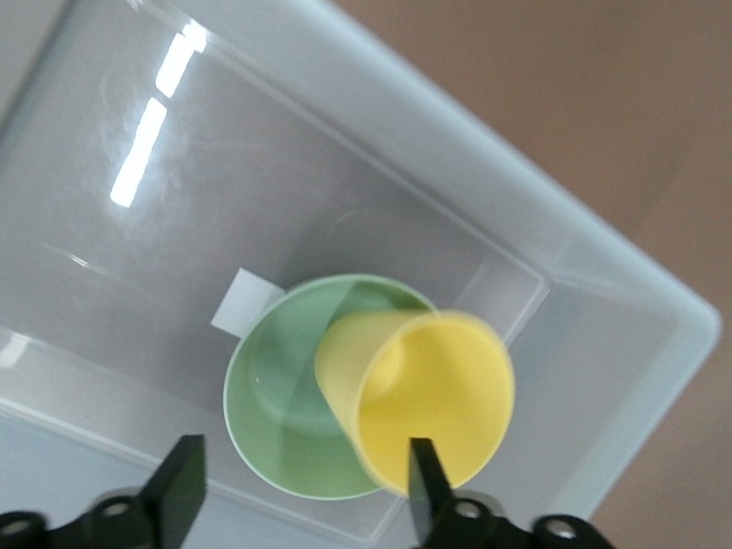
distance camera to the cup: 26 centimetres
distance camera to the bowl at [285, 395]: 28 centimetres
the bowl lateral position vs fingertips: 2 centimetres to the left
